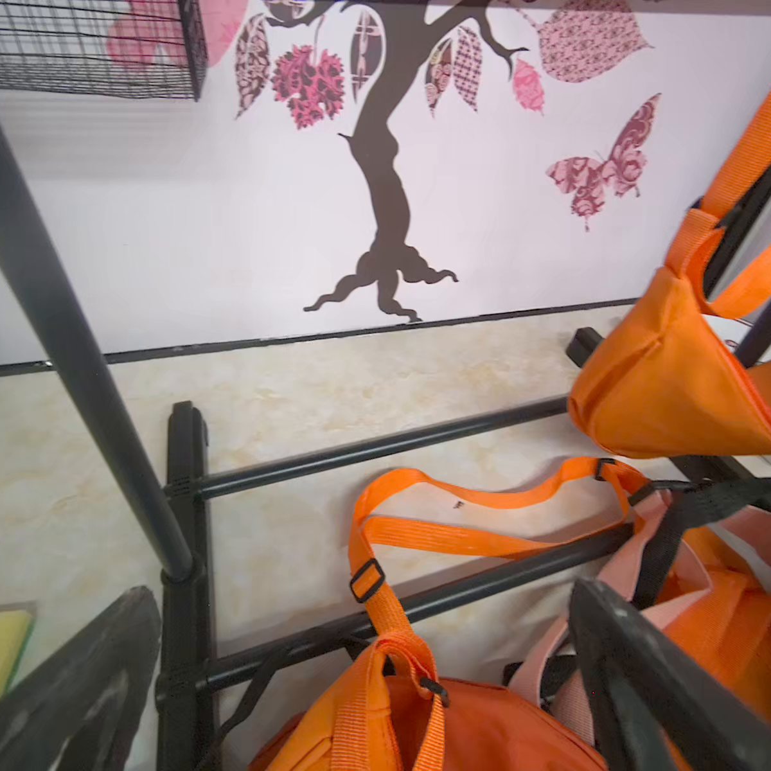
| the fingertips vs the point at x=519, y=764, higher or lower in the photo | higher |
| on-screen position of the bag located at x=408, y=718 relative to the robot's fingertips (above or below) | below |
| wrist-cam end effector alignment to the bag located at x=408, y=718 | right by 0.03 meters, down by 0.20 meters |
